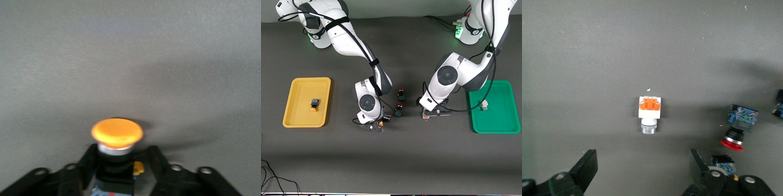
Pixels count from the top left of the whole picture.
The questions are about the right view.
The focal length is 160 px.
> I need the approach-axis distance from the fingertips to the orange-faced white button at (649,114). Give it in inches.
about 4.2 inches
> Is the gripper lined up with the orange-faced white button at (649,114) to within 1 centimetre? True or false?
false
